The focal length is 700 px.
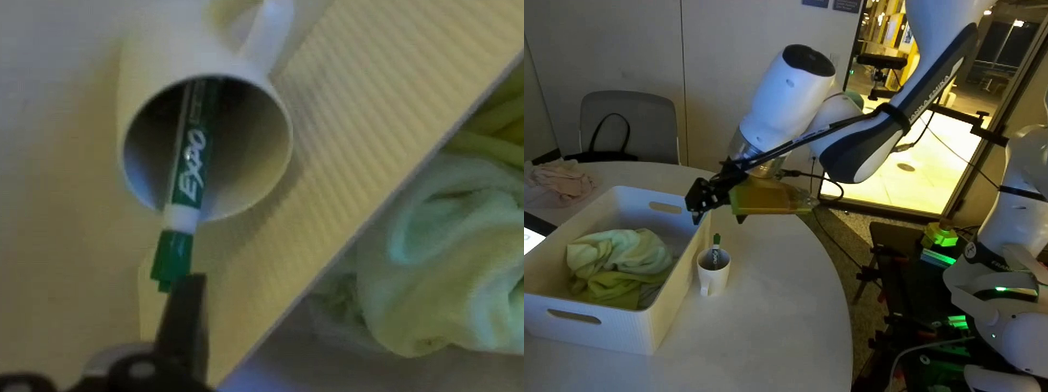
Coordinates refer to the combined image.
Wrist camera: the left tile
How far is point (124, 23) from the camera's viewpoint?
1.284 ft

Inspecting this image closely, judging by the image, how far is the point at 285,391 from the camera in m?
0.53

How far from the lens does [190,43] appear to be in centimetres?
31.8

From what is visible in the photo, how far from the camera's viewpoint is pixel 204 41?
1.063 ft

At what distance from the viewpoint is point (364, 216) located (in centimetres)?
28.4

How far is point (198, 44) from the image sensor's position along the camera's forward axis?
1.046 feet

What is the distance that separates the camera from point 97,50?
398mm

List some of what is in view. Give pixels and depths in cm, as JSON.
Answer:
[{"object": "white mug", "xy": [171, 51], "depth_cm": 31.7}, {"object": "green-capped marker", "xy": [190, 170], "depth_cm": 32.6}, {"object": "white basket", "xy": [416, 8], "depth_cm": 31.7}]

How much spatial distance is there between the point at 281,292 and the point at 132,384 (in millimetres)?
205

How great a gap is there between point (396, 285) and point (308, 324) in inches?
5.69

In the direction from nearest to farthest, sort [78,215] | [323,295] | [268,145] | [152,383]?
[152,383]
[268,145]
[78,215]
[323,295]

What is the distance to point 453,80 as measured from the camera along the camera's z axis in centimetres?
27.4

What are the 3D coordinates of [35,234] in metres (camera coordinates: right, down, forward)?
(-0.149, 0.026, 0.464)

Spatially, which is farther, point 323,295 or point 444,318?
point 323,295

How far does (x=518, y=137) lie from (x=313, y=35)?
14.4 centimetres

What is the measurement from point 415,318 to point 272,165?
0.15m

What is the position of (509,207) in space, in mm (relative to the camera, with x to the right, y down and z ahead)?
(144, 6, 406)

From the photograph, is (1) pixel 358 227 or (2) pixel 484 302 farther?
(2) pixel 484 302
